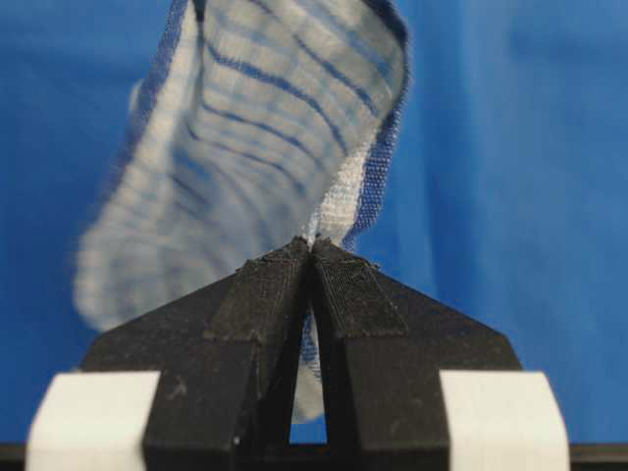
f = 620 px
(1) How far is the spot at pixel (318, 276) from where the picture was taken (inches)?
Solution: 5.4 inches
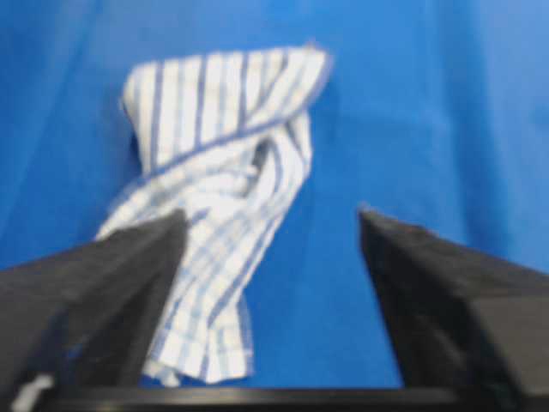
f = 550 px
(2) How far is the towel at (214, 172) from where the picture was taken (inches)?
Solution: 12.8 inches
